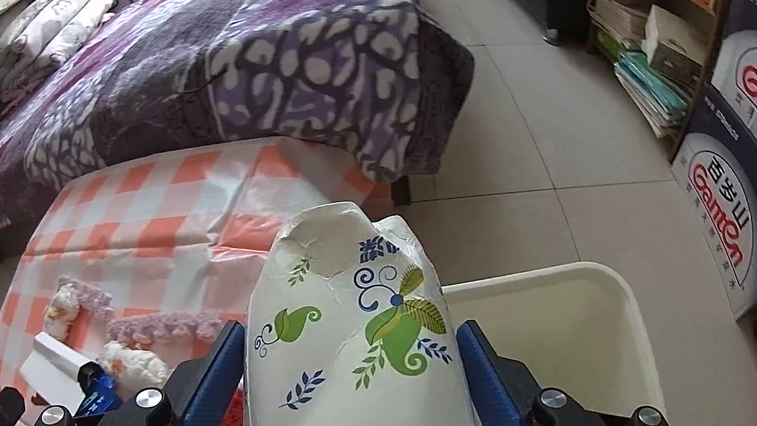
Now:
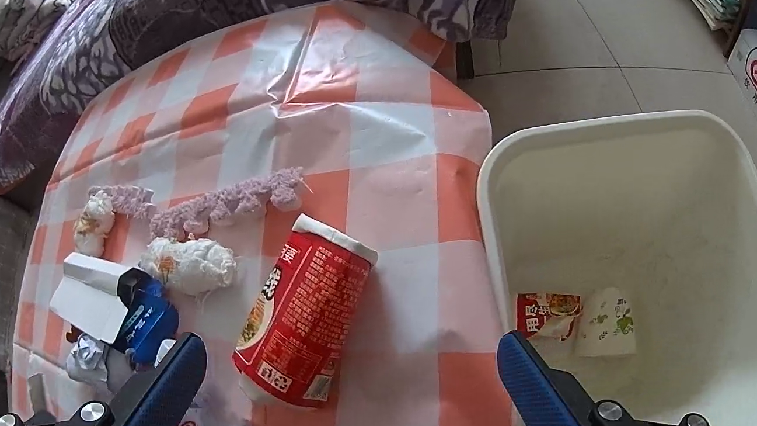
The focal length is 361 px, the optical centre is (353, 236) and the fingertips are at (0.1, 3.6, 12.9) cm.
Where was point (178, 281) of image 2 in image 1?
[125, 380]
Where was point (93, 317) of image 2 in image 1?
[56, 392]
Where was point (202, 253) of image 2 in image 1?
[144, 364]
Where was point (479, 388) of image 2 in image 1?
out of view
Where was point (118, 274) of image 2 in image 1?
[79, 364]
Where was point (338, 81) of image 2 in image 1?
[263, 230]
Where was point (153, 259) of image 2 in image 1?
[107, 359]
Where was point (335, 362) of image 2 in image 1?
out of view
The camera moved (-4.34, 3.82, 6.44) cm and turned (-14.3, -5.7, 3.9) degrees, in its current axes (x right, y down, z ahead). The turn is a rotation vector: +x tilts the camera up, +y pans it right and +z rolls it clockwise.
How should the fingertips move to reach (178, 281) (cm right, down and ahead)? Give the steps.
In image 1: (125, 380)
Lens distortion: too large to triangulate
Estimated depth ≈ 21.9 cm
Right of the camera ≈ -11.7 cm
Down from the camera ≈ 3.0 cm
From the fingertips = (right, down, depth) - fingertips = (-11.7, 3.0, 21.9) - (0.1, 3.6, 12.9) = (-11.8, -0.6, 9.0) cm
Is that point where the fingertips would close? no
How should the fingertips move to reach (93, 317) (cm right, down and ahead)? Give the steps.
In image 1: (56, 392)
Lens distortion: too large to triangulate
Estimated depth ≈ 21.9 cm
Right of the camera ≈ -20.0 cm
Down from the camera ≈ 6.2 cm
From the fingertips = (right, down, depth) - fingertips = (-20.0, 6.2, 21.9) - (0.1, 3.6, 12.9) = (-20.1, 2.6, 9.0) cm
Is that point where the fingertips would close? no
